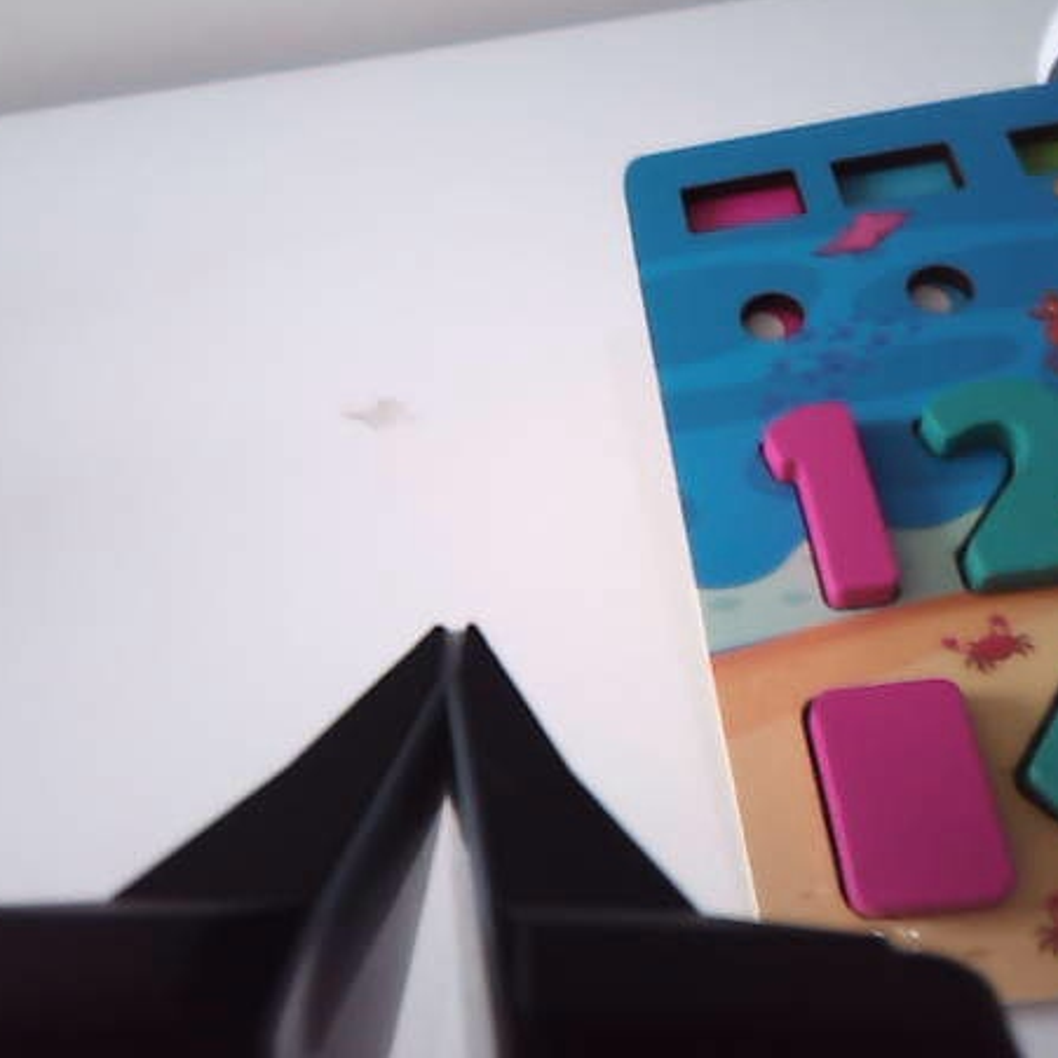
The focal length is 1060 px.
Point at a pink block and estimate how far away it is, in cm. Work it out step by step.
Pixel: (909, 801)
Opposite edges: (885, 685), (937, 912)
Size in pixels = √((937 - 885)² + (912 - 685)²) = 233 px
True size ≈ 3.7 cm
Depth = focal length · true size / size in pixels = 1060 · 3.7 / 233 = 16.8 cm
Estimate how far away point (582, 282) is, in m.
0.359
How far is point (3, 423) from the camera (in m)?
0.353
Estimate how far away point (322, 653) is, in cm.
26.0
